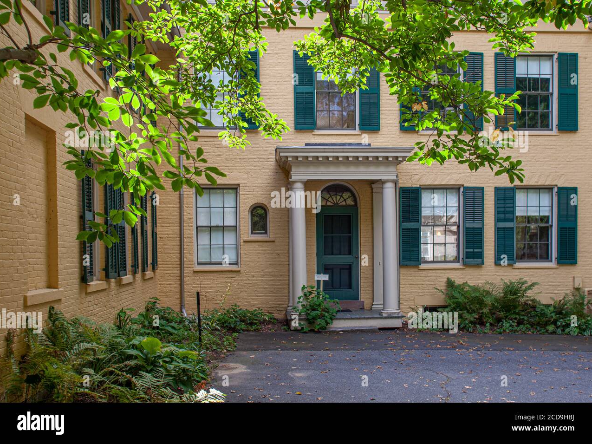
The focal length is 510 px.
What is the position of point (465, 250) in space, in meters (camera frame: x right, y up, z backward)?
(4.45, -0.75, -13.46)

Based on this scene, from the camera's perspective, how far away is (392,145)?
44.4ft

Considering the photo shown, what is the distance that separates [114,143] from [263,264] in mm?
9192

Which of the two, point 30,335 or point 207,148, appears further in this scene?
point 207,148

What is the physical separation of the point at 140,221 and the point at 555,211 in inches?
418

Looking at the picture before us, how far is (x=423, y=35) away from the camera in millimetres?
6016

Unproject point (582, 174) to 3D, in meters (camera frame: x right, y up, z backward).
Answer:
(7.71, 1.28, -13.74)

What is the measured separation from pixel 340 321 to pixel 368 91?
236 inches

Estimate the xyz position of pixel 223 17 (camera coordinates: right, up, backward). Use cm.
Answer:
(-116, 325, -812)

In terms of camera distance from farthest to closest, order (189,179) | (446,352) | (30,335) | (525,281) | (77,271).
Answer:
(525,281), (446,352), (77,271), (30,335), (189,179)

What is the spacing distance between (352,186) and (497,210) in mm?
3866

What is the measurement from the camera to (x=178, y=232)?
13264mm

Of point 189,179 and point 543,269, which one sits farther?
point 543,269

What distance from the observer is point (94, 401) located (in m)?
5.43

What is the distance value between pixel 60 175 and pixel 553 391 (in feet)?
25.0

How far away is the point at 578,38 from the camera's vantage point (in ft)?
45.3

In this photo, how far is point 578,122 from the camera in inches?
541

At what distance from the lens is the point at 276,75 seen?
13.5m

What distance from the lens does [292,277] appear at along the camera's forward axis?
40.9 ft

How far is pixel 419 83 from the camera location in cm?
649

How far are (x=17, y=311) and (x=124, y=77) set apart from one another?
10.5ft

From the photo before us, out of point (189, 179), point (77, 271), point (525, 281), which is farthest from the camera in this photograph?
point (525, 281)
